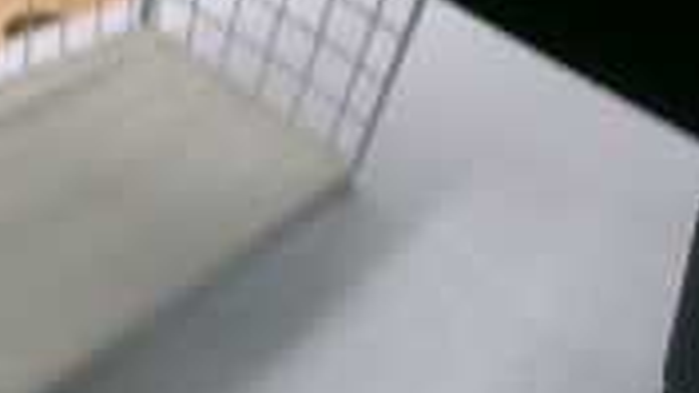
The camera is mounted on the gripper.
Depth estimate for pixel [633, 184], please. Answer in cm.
53.9cm.

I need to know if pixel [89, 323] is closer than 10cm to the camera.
no

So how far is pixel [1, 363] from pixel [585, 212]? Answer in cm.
It's about 33.2cm.

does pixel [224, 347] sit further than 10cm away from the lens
yes

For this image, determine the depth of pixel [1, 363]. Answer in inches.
The camera is 11.7in from pixel [1, 363].

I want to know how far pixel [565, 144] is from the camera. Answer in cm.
About 55.1cm.

